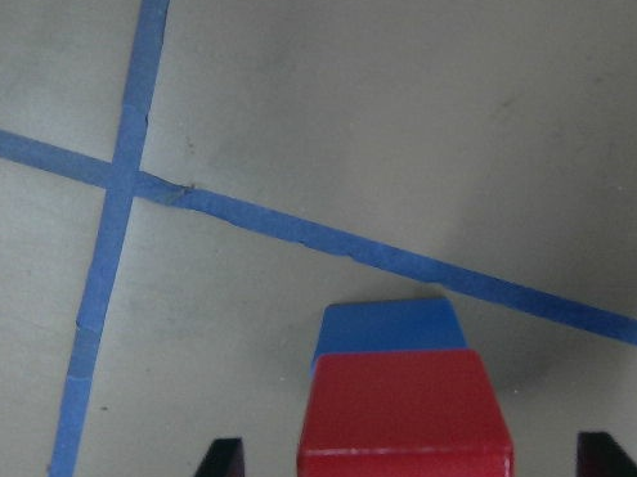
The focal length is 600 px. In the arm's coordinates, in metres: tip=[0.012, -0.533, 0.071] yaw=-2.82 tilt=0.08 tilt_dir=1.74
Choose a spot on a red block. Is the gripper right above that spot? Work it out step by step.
Red block: at (404, 455)
Spot straight below the gripper: (406, 453)
Gap right in the picture ~ -0.002 m
Gap up in the picture ~ 0.014 m
Picture right, in the arm's axes = (cos(yaw), sin(yaw)) = (cos(-2.82), sin(-2.82)) = (-0.949, -0.316)
Picture up, in the arm's axes = (-sin(yaw), cos(yaw)) = (0.316, -0.949)
Move = gap right * picture right + gap up * picture up = -0.002 * (-0.949, -0.316) + 0.014 * (0.316, -0.949) = (0.006, -0.013) m
Target = tip + move = (0.012, -0.533) + (0.006, -0.013) = (0.018, -0.546) m
Length of the move = sqrt(0.006**2 + (-0.013)**2) = 0.014 m
Lined up (within 0.02 m)? 0.014 < 0.02, so yes
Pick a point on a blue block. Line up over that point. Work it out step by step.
Blue block: at (399, 324)
Spot straight below the gripper: (406, 453)
Gap right in the picture ~ 0.001 m
Gap up in the picture ~ 0.019 m
Picture right, in the arm's axes = (cos(yaw), sin(yaw)) = (cos(-2.82), sin(-2.82)) = (-0.949, -0.316)
Picture up, in the arm's axes = (-sin(yaw), cos(yaw)) = (0.316, -0.949)
Move = gap right * picture right + gap up * picture up = 0.001 * (-0.949, -0.316) + 0.019 * (0.316, -0.949) = (0.005, -0.018) m
Target = tip + move = (0.012, -0.533) + (0.005, -0.018) = (0.017, -0.551) m
Length of the move = sqrt(0.005**2 + (-0.018)**2) = 0.019 m
Lined up before the move (within 0.02 m)? 0.019 < 0.02, so yes
